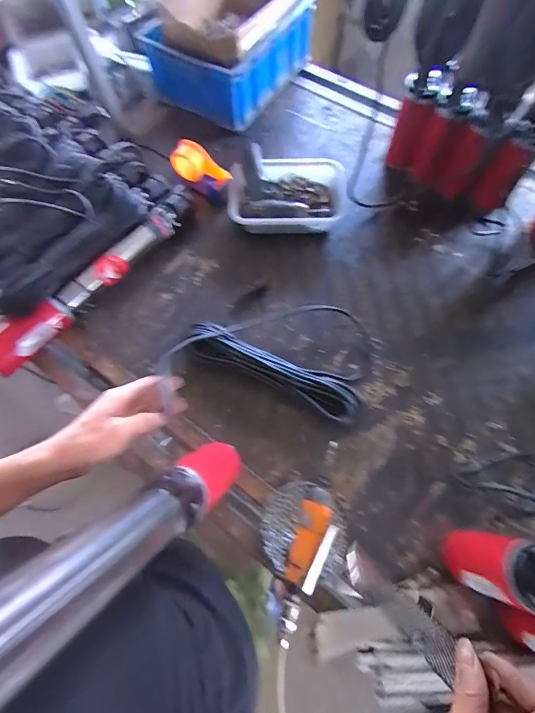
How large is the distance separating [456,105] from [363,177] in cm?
23.3

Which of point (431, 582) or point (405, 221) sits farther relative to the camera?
point (405, 221)

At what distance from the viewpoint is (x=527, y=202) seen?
80.7 centimetres

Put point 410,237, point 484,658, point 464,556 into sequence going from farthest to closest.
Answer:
point 410,237 → point 464,556 → point 484,658

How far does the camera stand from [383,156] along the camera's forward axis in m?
0.909

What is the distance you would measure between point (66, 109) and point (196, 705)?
1.207m

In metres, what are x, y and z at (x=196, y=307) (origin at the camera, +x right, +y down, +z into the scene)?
(-0.149, -0.104, 0.733)

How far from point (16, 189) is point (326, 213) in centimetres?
64.8

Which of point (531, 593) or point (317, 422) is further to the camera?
point (317, 422)

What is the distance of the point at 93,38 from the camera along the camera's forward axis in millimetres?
947

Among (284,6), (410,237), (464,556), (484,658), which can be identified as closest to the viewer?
(484,658)

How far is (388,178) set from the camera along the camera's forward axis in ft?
2.842

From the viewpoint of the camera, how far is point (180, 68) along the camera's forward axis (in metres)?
0.878

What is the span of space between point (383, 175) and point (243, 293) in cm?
49.9

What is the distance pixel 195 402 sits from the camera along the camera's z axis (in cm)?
64.9

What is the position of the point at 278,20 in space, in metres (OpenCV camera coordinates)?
(0.029, -0.858, 0.889)

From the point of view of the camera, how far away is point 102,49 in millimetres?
955

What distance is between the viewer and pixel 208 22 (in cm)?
97.8

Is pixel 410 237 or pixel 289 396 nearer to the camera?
pixel 289 396

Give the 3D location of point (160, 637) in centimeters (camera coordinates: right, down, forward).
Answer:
(-9.8, 25.6, 31.7)

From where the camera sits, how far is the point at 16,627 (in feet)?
0.669

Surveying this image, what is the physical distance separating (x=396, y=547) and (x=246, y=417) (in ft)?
1.076

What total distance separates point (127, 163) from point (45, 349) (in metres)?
0.446
